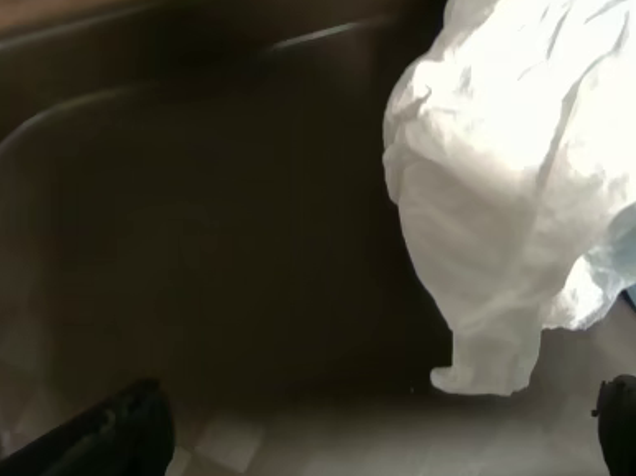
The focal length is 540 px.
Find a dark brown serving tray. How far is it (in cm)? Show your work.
Location: (124, 224)
Edge pixels: (116, 8), (208, 409)
Apparent span = √((208 - 116)² + (409 - 8)²) = 411 px
Actual span ≈ 9.3 cm
Distance from the camera = focal length · actual span / apparent span = 540 · 9.3 / 411 = 12.2 cm
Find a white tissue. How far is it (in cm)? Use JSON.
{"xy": [556, 107], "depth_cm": 8.9}
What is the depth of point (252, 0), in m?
0.128
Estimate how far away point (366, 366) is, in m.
0.127
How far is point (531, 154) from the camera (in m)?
0.088
